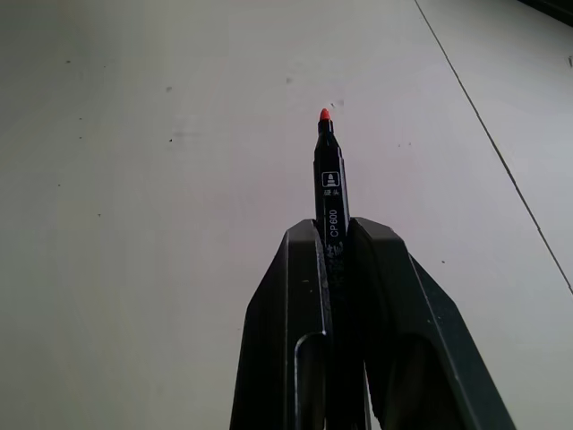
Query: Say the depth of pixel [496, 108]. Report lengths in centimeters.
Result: 26.6 cm
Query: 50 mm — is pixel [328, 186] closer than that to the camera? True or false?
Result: False
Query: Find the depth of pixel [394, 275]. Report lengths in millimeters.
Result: 66 mm
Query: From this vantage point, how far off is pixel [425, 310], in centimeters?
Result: 6.1 cm
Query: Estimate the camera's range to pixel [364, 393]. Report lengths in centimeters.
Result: 6.9 cm
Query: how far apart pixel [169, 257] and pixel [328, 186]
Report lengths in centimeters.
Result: 9.4 cm
